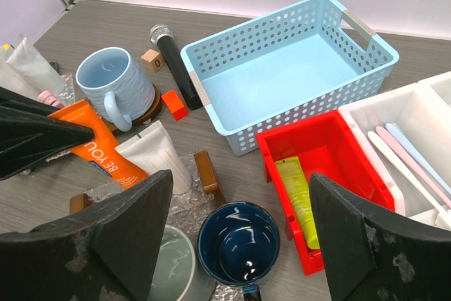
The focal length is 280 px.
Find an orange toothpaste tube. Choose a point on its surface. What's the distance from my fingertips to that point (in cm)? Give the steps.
Where the fingertips would meet: pixel (238, 178), depth ≈ 14.9 cm
Orange toothpaste tube: pixel (97, 152), depth ≈ 25.6 cm
Forward = object depth - fingertip depth = 25.6 - 14.9 = 10.7 cm
Right of the fingertips ≈ -13.3 cm
Down from the fingertips ≈ -1.2 cm
Straight-line distance = sqrt(forward^2 + right^2 + down^2) = sqrt(10.7^2 + (-13.3)^2 + (-1.2)^2) = 17.1 cm
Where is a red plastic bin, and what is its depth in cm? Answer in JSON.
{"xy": [317, 139], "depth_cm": 41.6}
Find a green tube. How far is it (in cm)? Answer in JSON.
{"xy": [289, 165], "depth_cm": 41.6}
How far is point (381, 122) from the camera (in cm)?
42.3
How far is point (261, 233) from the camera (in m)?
0.343
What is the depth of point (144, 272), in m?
0.113
